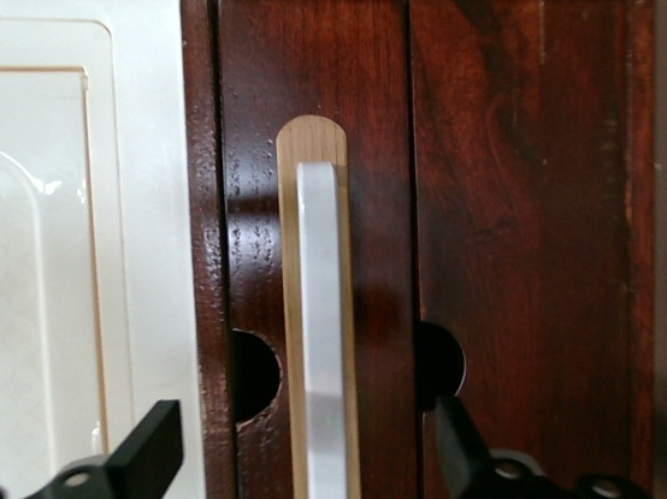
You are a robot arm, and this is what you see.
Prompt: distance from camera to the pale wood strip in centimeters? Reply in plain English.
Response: Around 19.8cm.

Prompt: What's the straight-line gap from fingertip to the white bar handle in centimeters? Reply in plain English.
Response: Close to 1.5cm.

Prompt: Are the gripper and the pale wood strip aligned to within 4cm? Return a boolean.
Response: True

